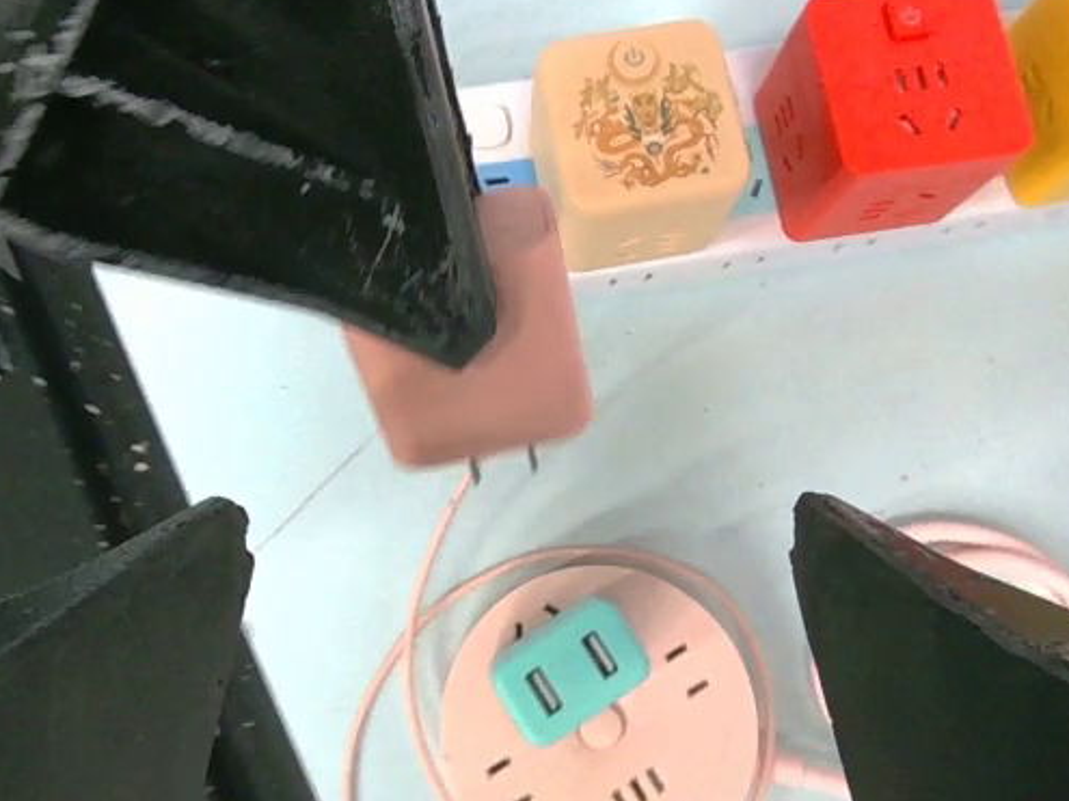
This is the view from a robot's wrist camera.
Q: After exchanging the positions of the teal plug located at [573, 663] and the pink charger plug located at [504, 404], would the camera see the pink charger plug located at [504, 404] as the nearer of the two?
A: no
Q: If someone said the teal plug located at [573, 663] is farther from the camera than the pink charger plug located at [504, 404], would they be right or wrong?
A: right
